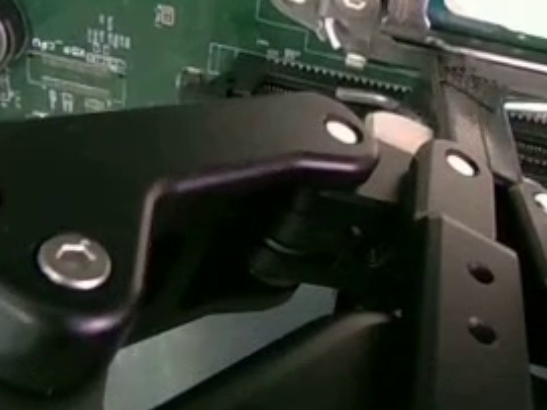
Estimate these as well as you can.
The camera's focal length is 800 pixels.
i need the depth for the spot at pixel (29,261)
approximately 0.078 m
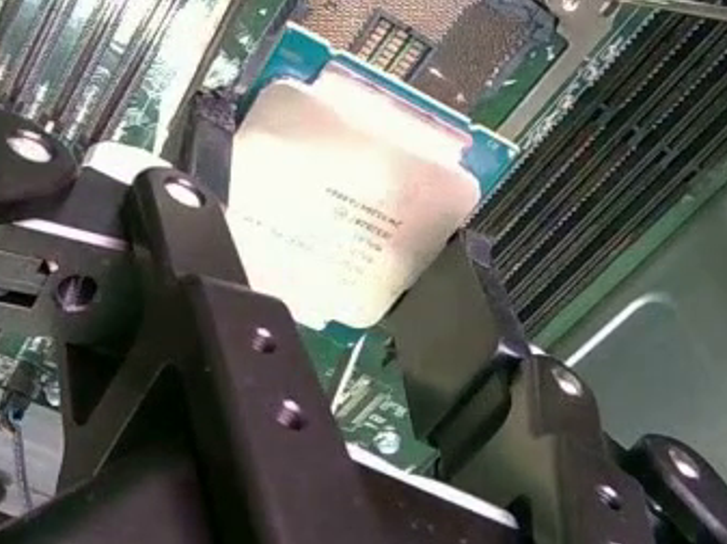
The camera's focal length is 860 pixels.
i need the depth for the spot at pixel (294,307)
approximately 0.162 m
